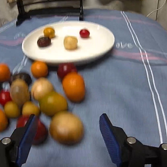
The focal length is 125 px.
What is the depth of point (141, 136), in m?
0.147
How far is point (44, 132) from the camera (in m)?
0.151
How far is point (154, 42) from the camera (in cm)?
33.4
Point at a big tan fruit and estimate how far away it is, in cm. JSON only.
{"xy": [67, 127], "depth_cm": 14.2}
